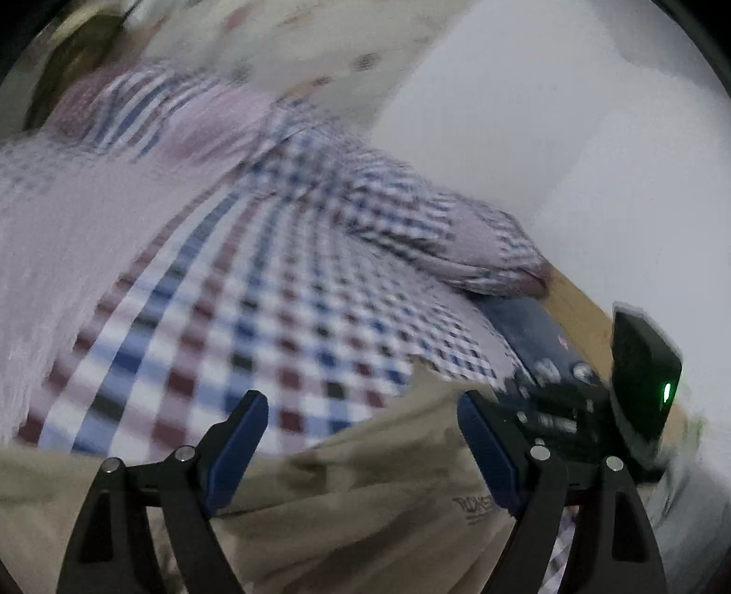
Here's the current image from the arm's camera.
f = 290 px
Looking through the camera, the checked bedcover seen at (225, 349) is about 0.248 meters away.
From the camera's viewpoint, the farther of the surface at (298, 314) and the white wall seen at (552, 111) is the white wall seen at (552, 111).
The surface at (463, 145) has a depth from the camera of 1.186 meters.
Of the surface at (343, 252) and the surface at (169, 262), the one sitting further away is the surface at (343, 252).
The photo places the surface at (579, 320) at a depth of 1.039 meters.
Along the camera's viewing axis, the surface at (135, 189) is 0.355 meters out.
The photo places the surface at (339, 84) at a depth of 0.939 meters.
